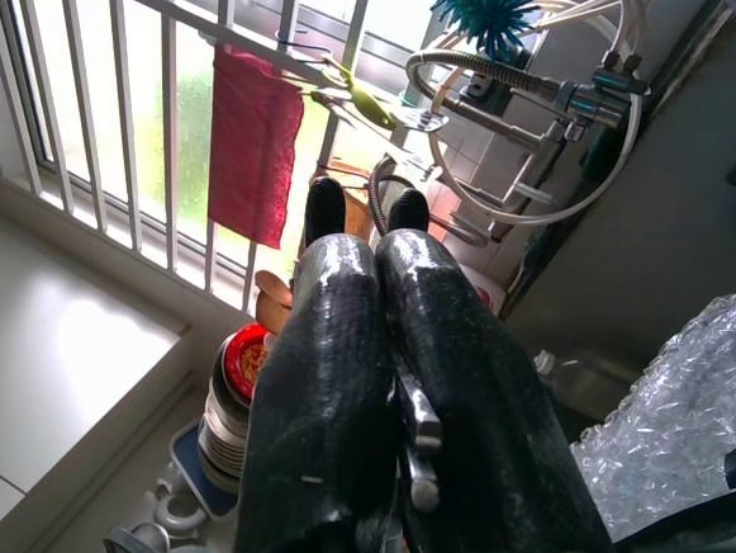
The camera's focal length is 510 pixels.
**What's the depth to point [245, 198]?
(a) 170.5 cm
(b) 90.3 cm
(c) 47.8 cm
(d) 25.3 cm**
b

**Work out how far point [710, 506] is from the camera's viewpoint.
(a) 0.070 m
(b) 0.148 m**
b

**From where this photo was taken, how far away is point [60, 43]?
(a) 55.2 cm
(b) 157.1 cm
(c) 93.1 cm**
c

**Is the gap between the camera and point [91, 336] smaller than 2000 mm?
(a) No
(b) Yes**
b

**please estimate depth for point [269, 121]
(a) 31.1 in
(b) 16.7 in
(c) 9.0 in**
a

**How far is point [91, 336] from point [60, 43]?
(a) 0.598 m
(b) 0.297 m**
a

